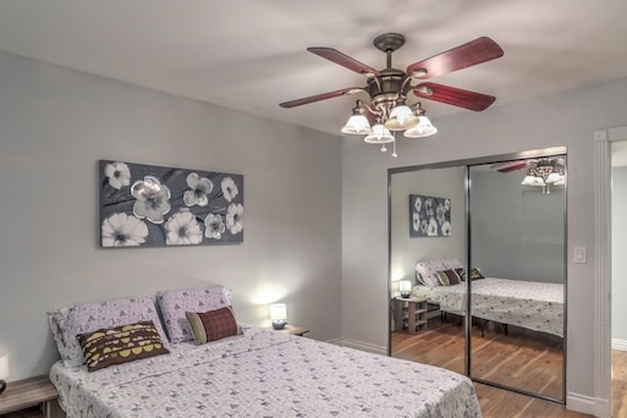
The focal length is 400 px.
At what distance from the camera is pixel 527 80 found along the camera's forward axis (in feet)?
10.5

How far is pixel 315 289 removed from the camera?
4.66 metres

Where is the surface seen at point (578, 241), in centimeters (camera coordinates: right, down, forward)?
(215, 27, 332)

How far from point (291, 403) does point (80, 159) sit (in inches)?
89.7

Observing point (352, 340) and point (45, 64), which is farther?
point (352, 340)

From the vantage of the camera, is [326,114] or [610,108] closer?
[610,108]

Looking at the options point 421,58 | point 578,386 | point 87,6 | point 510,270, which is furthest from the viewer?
point 510,270

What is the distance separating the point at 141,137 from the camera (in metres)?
3.26

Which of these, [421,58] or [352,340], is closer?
[421,58]

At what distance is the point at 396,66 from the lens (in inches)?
113

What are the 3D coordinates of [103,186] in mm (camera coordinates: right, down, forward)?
(-1568, -166, 2978)

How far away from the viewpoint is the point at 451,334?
4104 millimetres

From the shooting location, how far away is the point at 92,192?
9.73 ft

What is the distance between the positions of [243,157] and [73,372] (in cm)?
233

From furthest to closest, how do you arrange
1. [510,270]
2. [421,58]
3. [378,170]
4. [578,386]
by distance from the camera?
[378,170]
[510,270]
[578,386]
[421,58]

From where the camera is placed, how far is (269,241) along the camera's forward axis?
4.19 m

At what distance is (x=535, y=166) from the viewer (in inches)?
143

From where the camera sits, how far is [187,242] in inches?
136

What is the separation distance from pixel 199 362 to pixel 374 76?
2.13 meters

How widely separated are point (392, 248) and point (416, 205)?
21.4 inches

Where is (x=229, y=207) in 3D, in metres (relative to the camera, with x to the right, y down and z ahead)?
(-0.80, -0.01, 3.79)

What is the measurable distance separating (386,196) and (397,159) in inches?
16.7

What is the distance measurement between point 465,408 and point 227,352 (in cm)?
161
